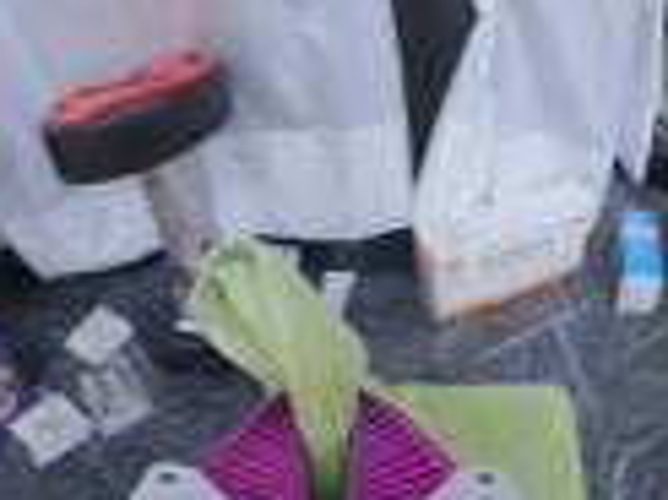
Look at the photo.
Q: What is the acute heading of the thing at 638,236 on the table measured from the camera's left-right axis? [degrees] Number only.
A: 66
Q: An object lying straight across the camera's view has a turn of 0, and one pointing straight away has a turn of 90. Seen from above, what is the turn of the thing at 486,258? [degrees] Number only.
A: 13
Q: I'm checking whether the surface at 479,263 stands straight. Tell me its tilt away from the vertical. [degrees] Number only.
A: 4
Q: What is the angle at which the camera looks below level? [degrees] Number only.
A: 36
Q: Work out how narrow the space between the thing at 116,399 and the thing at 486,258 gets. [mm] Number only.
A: 274
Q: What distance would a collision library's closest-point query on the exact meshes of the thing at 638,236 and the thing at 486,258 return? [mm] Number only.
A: 33
